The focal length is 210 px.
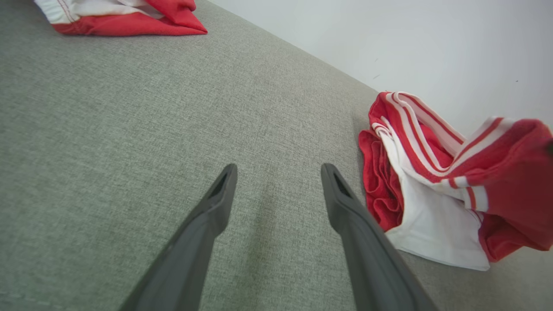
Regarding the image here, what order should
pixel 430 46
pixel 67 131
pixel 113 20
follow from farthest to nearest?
pixel 430 46 → pixel 113 20 → pixel 67 131

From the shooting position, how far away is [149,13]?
0.193 metres

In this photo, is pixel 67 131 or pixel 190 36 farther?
pixel 190 36

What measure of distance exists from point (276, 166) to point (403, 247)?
0.382 ft

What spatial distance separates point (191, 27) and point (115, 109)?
0.141 metres

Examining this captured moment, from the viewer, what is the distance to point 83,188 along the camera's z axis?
103 millimetres

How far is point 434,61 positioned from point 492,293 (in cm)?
57.5

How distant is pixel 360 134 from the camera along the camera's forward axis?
0.214m

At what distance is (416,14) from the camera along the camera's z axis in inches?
18.58

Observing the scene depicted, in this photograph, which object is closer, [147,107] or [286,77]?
[147,107]

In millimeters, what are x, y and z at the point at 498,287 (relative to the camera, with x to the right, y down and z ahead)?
(218, 117, 187)

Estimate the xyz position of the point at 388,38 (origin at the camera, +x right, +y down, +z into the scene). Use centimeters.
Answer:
(28.5, -32.2, 50.9)

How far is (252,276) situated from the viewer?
11.4 cm

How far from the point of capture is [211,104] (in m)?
0.164

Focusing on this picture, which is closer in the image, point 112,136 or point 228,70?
point 112,136

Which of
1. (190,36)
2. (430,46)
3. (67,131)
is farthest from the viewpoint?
(430,46)

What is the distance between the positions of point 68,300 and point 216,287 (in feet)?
0.203

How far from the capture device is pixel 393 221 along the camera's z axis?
16.0 centimetres

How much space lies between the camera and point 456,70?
1.768ft

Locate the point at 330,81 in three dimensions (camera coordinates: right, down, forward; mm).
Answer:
(78, -121, 295)

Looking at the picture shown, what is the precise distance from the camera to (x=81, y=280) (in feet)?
0.285

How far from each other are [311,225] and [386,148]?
0.315 ft

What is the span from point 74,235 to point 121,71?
0.115m
